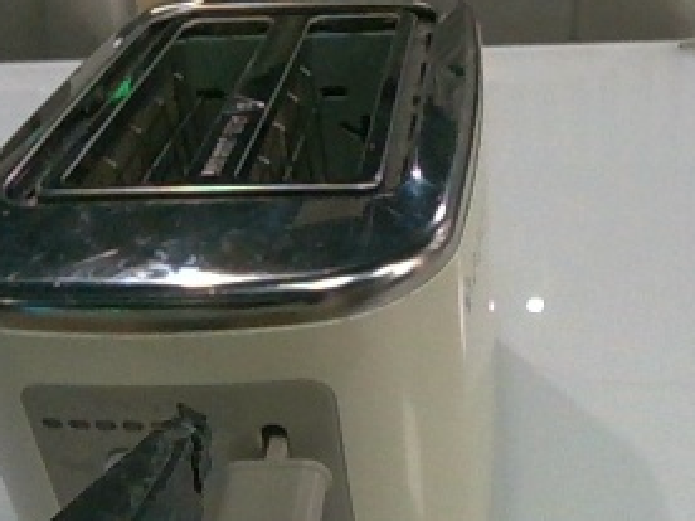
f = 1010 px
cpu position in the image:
Not visible.
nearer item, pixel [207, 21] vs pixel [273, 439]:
Pixel [273, 439].
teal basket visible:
No.
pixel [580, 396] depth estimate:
0.485 m.
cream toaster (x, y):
[232, 336]
